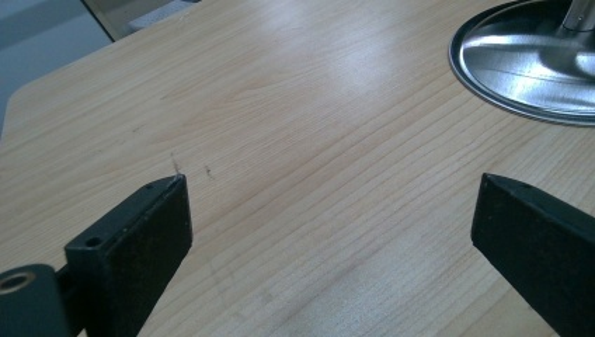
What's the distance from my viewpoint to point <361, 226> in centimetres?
16.9
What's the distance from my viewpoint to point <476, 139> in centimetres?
18.6
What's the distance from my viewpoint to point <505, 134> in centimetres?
18.4
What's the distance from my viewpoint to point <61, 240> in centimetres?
21.1
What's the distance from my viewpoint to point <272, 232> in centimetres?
18.0
